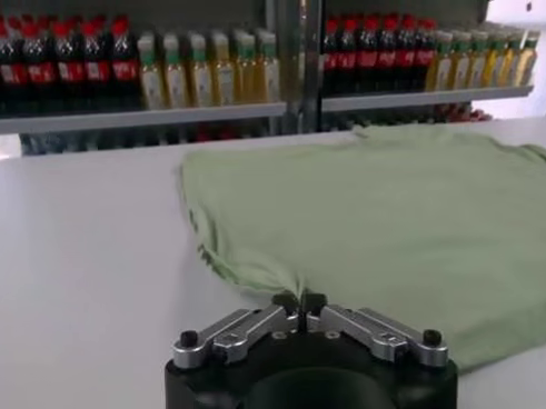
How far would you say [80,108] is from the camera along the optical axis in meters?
1.06

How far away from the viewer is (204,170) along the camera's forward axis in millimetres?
503

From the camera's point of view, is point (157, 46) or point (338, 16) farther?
point (338, 16)

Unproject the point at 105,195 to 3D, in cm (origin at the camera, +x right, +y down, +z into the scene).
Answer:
(-21.6, -1.2, 47.3)

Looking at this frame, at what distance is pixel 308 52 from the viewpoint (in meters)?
1.04

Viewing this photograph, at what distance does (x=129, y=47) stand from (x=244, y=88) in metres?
0.34

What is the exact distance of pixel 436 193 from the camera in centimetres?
46.1

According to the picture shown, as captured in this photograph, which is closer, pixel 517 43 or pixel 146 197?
pixel 146 197

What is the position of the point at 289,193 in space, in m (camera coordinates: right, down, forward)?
(0.021, -0.013, 0.455)

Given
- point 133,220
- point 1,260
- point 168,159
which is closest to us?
point 1,260

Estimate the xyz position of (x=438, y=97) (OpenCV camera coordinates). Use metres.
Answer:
(0.591, -0.382, 1.304)

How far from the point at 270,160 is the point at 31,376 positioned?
15.06 inches

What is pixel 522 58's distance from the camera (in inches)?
52.94

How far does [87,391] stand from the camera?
23.4 centimetres

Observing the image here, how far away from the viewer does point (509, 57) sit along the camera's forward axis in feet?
4.37

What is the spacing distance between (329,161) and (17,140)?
4.857 ft

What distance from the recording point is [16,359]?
257mm

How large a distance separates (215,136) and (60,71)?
48.1 centimetres

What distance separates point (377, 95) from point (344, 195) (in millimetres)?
919

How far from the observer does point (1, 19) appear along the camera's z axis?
1.06 m

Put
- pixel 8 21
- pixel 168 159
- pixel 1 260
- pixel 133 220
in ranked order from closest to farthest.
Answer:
pixel 1 260
pixel 133 220
pixel 168 159
pixel 8 21

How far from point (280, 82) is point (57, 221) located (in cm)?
89.8
